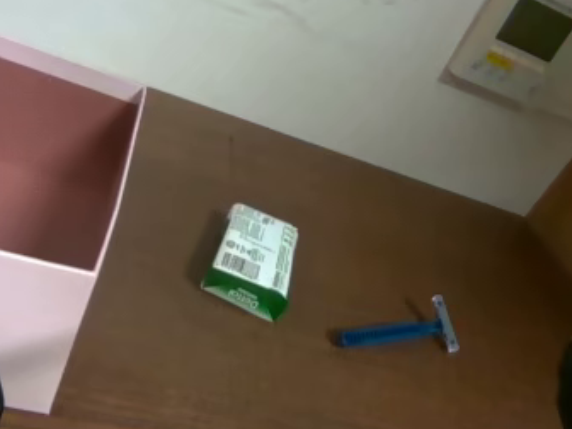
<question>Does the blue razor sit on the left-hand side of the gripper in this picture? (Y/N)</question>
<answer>N.</answer>
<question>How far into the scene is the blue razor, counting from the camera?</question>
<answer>Approx. 403mm.</answer>
